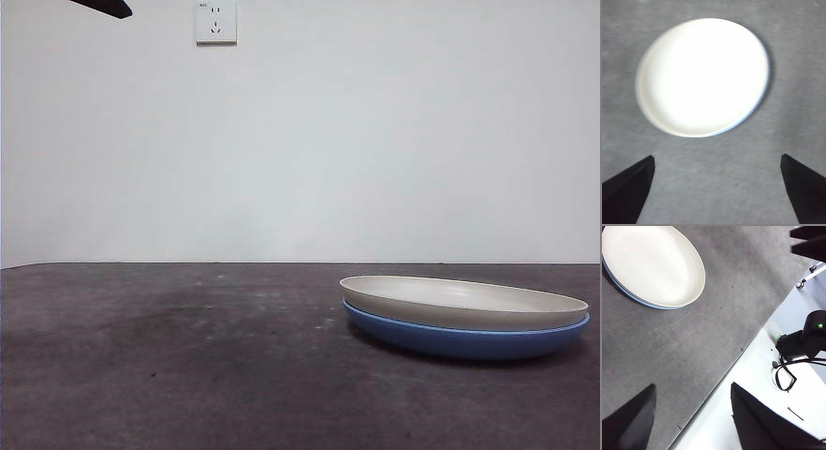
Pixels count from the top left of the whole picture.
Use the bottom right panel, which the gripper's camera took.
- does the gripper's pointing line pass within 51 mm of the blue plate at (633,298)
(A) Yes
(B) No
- B
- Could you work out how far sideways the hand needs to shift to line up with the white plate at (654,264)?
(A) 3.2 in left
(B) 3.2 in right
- A
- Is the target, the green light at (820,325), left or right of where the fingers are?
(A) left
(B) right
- B
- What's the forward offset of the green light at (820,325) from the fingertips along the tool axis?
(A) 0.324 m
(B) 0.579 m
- A
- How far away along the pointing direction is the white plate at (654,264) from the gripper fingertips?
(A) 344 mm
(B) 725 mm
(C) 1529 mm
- A
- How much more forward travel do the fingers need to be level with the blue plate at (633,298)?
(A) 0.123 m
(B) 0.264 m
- B
